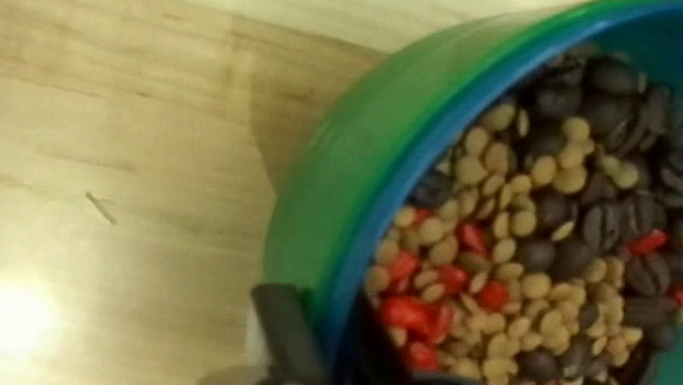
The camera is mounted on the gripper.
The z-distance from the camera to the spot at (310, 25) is 24cm.
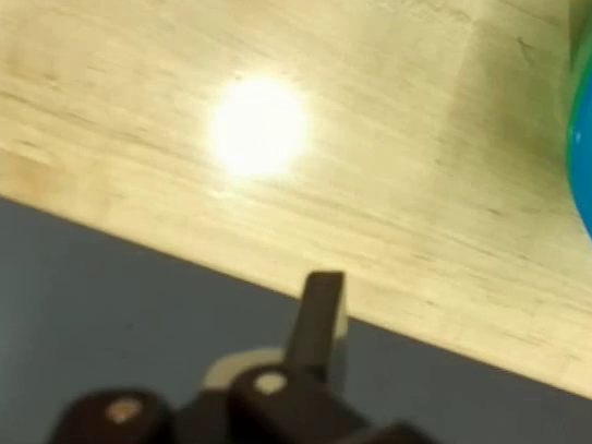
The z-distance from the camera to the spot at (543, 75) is 25cm.
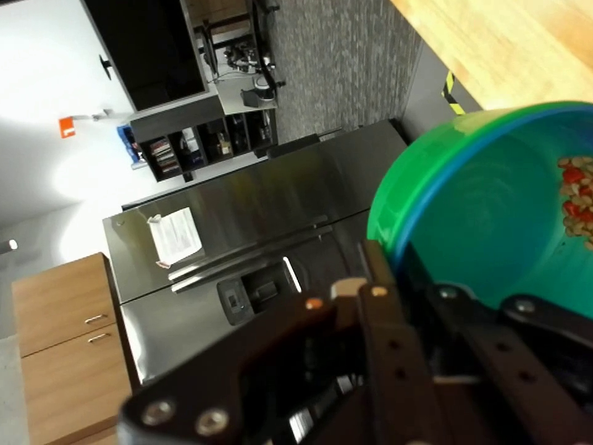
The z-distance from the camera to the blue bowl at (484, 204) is 21cm.
